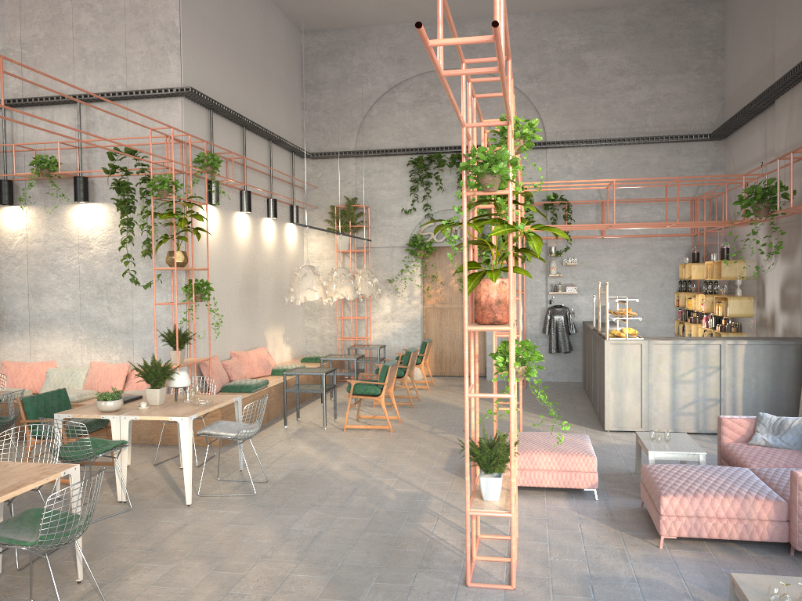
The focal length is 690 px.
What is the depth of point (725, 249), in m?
10.465
